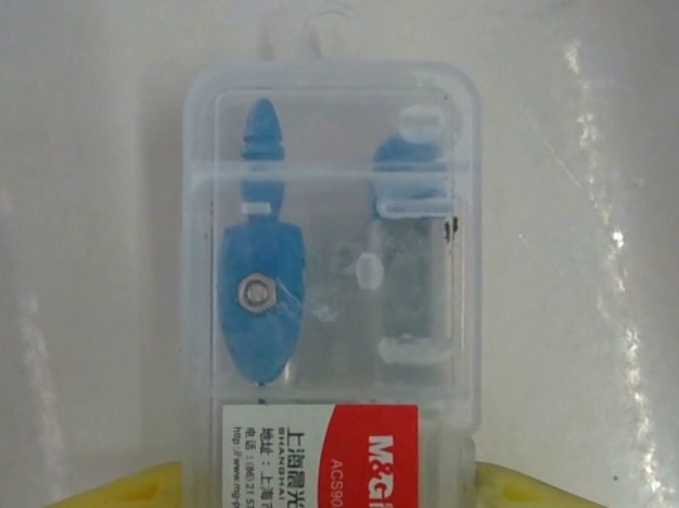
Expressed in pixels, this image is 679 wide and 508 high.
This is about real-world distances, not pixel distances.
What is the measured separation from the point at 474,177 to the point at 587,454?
0.049m

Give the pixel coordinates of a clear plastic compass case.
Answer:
(334, 301)

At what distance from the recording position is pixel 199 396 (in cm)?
8.3

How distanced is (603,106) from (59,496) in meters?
0.110

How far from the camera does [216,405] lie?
0.082m

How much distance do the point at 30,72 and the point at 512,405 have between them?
0.096 metres

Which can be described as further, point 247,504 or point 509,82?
point 509,82

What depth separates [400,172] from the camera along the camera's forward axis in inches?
3.67

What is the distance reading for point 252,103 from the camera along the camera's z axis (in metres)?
0.093

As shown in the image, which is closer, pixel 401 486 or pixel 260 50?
pixel 401 486

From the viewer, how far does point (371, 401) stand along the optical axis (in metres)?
0.085

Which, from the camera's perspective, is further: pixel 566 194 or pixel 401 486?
pixel 566 194

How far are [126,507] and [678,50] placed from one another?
0.111 meters

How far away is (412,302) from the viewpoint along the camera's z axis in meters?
0.090

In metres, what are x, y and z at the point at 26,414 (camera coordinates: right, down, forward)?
(-0.051, 0.026, 0.092)

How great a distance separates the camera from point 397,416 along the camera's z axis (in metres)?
0.078

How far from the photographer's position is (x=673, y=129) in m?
0.100

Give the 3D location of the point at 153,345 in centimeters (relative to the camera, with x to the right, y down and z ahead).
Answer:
(-3.0, 1.5, 9.4)
